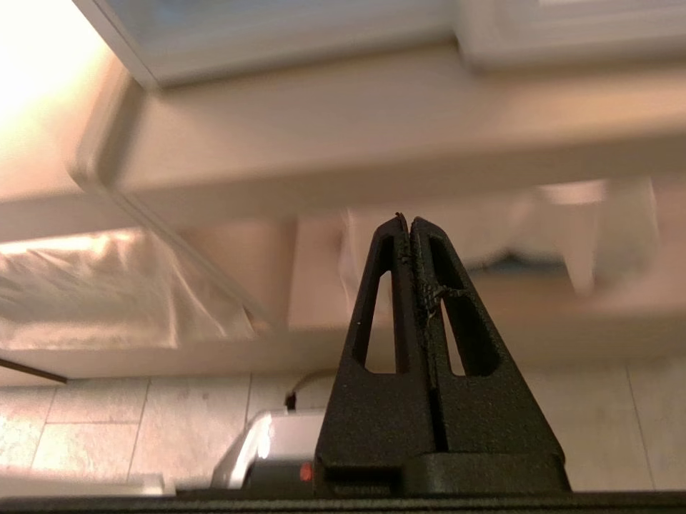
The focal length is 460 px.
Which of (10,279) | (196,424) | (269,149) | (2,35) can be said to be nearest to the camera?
(269,149)

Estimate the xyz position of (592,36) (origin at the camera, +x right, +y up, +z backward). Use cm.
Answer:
(20.7, 18.3, -37.5)

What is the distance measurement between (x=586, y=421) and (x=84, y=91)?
1.151 metres

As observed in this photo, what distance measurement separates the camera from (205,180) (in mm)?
469

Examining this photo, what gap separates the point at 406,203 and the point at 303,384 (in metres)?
0.856

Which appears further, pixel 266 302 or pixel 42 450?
pixel 42 450

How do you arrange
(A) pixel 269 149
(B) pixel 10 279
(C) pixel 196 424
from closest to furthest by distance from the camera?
(A) pixel 269 149 → (B) pixel 10 279 → (C) pixel 196 424

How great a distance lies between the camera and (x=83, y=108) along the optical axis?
565 millimetres

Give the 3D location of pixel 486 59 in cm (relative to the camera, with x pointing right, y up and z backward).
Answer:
(12.9, 17.7, -41.4)

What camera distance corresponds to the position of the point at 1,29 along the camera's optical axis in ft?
2.329

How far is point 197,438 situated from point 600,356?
1.052 m

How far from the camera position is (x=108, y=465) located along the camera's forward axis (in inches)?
52.73

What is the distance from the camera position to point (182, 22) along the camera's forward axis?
503 mm

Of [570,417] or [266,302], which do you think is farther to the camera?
[570,417]

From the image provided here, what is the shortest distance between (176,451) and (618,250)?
3.913 feet

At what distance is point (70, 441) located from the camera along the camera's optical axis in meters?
1.398

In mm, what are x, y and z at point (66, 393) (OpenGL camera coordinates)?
(-837, -415, -1463)

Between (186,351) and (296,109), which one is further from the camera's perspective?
(186,351)

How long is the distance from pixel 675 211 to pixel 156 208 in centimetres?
87.0

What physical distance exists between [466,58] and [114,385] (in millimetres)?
1394

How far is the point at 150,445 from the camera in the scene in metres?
1.325

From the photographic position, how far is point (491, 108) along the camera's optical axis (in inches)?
16.41

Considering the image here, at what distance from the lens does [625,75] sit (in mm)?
394
